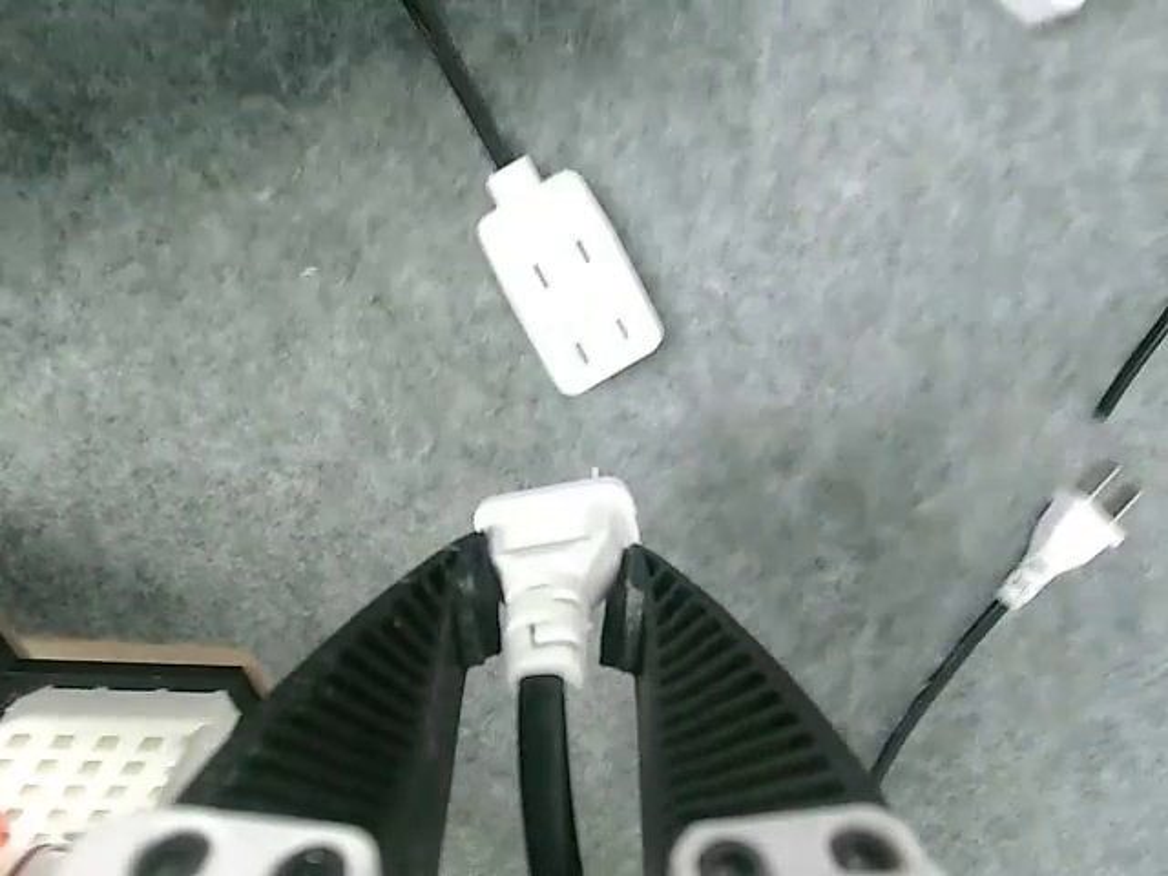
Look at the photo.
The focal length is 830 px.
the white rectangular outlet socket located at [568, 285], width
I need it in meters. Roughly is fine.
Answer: 0.03 m
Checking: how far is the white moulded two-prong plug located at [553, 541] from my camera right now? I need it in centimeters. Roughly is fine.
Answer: 13 cm
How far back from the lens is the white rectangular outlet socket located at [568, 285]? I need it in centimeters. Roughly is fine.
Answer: 22 cm
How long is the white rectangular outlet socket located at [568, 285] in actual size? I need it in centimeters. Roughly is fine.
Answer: 6 cm
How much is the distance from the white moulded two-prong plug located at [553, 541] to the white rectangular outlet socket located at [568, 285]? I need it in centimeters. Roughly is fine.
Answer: 10 cm
